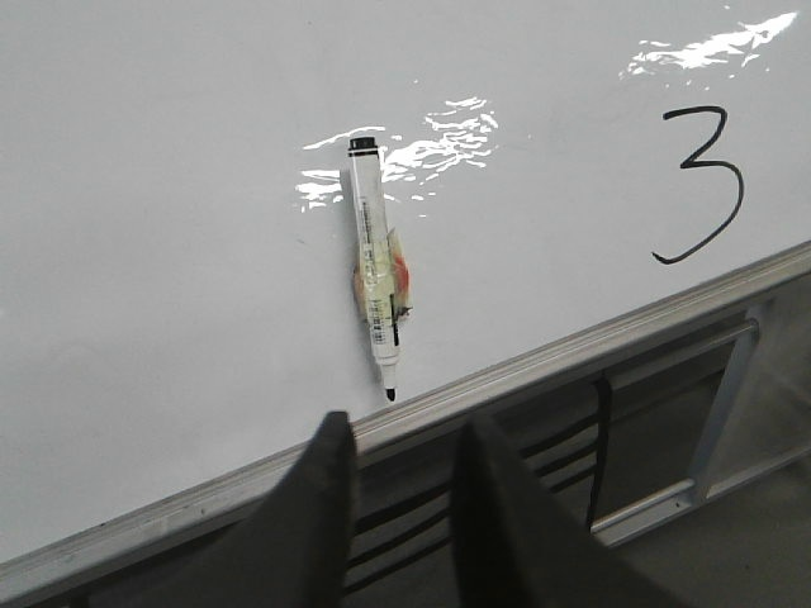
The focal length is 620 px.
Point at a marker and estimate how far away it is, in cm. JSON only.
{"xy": [364, 161], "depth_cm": 30.7}
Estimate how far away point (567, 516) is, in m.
0.081
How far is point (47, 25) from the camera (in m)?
0.288
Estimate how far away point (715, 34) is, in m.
0.364
